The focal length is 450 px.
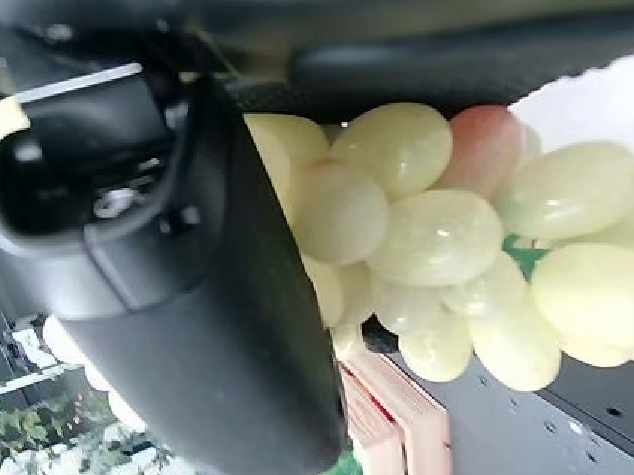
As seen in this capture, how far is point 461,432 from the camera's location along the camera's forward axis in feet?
1.92

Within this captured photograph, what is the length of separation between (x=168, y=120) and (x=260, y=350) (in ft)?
0.12

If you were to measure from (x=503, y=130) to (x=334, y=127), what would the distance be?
36 millimetres

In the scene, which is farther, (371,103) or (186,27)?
(371,103)

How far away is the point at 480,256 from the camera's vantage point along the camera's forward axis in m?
0.09

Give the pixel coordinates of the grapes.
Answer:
(497, 247)

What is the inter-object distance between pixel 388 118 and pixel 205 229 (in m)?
0.05

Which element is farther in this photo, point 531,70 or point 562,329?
point 562,329

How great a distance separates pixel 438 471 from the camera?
0.64 m

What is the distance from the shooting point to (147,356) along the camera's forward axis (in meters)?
0.06

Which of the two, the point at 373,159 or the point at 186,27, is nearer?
the point at 186,27

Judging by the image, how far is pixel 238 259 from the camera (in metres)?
0.06

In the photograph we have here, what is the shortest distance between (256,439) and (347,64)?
0.06m

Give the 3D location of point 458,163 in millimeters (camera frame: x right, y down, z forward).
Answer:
(30, -16, 98)

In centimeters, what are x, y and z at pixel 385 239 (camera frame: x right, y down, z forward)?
(1.4, 0.0, 9.4)

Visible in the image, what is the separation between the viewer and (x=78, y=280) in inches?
2.10

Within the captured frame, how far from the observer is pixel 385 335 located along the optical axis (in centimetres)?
11.7

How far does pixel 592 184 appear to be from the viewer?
97 mm
